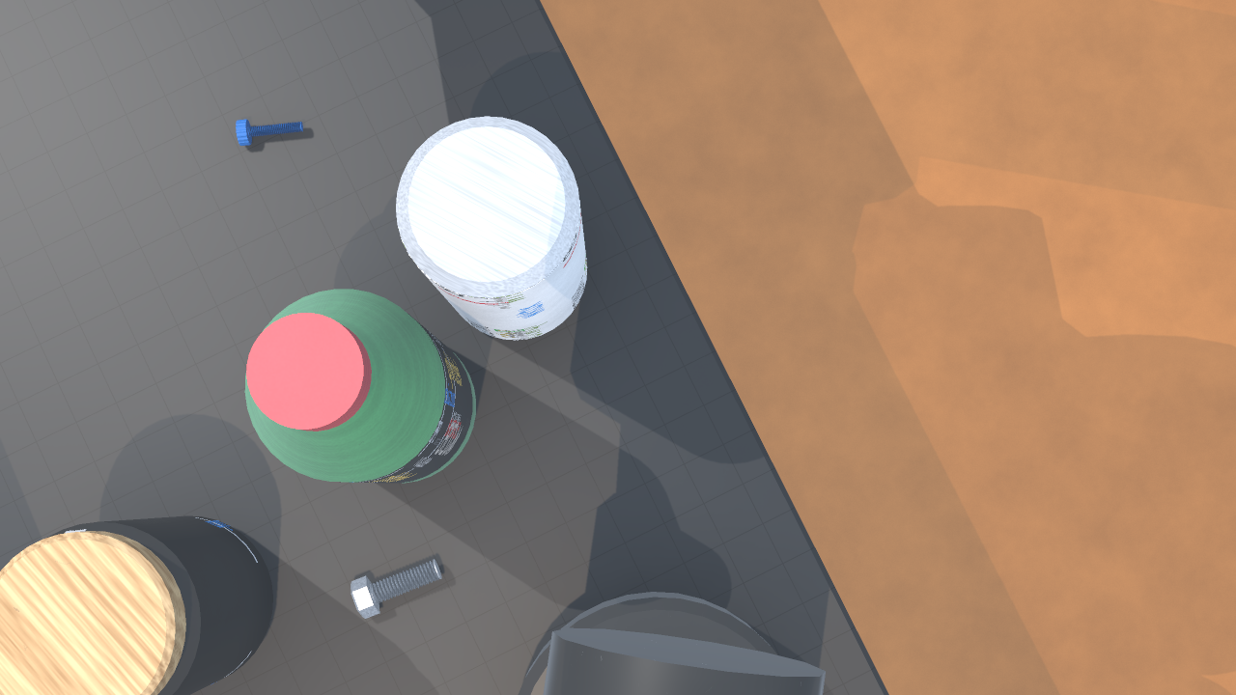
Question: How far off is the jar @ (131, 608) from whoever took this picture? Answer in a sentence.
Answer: From the lens, the jar @ (131, 608) is about 434 mm away.

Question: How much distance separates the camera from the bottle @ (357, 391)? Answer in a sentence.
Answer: The range from the camera to the bottle @ (357, 391) is 388 mm.

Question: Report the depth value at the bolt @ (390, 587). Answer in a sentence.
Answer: The distance from the camera to the bolt @ (390, 587) is 547 mm.

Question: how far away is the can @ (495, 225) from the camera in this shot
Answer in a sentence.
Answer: The z-distance from the camera to the can @ (495, 225) is 433 mm.

